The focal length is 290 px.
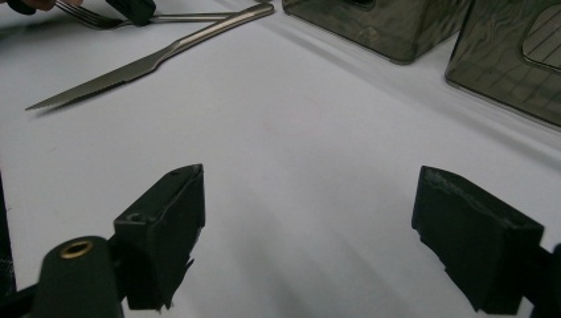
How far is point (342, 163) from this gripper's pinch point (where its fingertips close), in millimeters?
52

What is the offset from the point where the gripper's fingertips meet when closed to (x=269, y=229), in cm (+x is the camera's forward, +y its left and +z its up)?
(2.5, 1.4, -2.7)

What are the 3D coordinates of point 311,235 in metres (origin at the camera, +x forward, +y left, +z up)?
(0.133, -0.015, -0.035)

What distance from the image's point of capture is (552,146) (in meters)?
0.148

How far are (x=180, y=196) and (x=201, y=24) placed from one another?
26.9cm

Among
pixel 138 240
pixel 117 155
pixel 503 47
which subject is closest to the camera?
pixel 138 240

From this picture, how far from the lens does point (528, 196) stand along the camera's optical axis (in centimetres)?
13.2

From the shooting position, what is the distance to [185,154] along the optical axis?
17.7cm

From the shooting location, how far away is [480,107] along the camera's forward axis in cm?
17.3

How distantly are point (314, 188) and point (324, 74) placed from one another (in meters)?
0.102

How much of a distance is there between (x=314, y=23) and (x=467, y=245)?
240 millimetres

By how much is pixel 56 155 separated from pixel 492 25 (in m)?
0.278

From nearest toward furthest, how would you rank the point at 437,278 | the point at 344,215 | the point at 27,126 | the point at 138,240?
the point at 138,240
the point at 437,278
the point at 344,215
the point at 27,126

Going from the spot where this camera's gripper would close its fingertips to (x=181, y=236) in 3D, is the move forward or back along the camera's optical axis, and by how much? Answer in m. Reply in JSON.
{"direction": "back", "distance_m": 0.035}

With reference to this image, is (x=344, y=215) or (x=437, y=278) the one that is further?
(x=344, y=215)

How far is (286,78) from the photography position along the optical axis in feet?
0.707

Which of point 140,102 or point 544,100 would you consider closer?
point 544,100

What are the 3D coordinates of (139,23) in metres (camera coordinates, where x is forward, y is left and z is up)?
(0.298, 0.147, 0.141)

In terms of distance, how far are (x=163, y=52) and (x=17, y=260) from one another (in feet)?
0.609

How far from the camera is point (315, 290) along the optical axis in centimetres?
11.7

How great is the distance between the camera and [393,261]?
0.395 feet

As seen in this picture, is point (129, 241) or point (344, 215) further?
point (344, 215)

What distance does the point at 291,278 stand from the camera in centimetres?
12.1

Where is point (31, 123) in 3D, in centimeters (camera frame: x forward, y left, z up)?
(21.5, 18.7, 2.6)

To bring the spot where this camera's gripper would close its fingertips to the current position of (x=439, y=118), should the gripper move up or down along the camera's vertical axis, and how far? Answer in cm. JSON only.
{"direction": "up", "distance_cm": 3.1}

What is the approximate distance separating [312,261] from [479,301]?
66mm

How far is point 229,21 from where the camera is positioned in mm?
279
